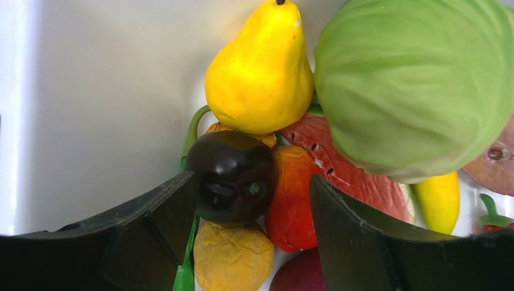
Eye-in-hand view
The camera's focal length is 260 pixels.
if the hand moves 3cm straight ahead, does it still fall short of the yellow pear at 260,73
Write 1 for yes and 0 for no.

1

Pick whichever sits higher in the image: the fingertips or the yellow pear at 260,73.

The yellow pear at 260,73 is higher in the image.

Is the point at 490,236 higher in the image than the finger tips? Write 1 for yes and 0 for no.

0.

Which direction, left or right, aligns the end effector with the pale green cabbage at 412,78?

I'm going with right.

